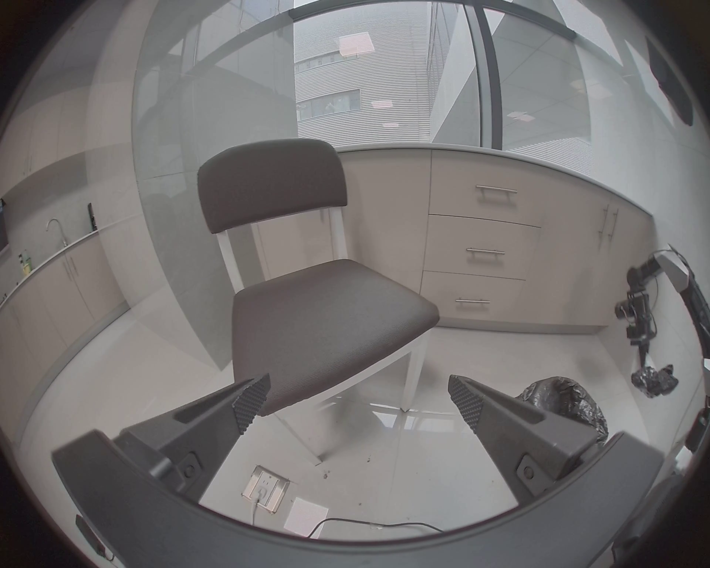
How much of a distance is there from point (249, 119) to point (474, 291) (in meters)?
1.30

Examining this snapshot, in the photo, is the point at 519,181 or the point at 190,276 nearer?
the point at 519,181

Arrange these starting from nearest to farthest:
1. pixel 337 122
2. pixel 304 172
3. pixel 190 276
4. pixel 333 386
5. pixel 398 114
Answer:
1. pixel 333 386
2. pixel 304 172
3. pixel 190 276
4. pixel 398 114
5. pixel 337 122

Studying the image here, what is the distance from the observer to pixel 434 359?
0.75 meters

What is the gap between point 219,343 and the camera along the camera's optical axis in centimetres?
70.8

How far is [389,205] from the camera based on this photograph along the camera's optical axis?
651mm

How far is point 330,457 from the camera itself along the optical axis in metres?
0.44

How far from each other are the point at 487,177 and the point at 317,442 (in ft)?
3.34

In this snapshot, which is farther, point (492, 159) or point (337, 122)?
point (337, 122)

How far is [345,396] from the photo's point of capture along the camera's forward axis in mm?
634

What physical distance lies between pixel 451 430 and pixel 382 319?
0.52 meters

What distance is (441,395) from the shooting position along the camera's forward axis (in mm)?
603

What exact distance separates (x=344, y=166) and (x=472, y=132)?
35.17 inches

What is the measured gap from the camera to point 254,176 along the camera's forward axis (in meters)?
0.39

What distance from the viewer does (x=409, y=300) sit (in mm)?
376

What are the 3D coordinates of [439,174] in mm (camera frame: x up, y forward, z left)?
(361, 551, -280)

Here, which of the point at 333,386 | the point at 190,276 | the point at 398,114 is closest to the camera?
the point at 333,386

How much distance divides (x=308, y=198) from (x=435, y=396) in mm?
775

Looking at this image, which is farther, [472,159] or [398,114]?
[398,114]

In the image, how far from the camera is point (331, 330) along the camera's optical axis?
0.31 m

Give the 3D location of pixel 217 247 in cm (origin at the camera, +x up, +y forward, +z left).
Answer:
(14.6, 67.2, 56.1)

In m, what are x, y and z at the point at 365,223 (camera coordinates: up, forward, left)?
(0.228, 0.708, -0.043)

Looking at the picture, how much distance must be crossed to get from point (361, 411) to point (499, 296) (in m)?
0.72
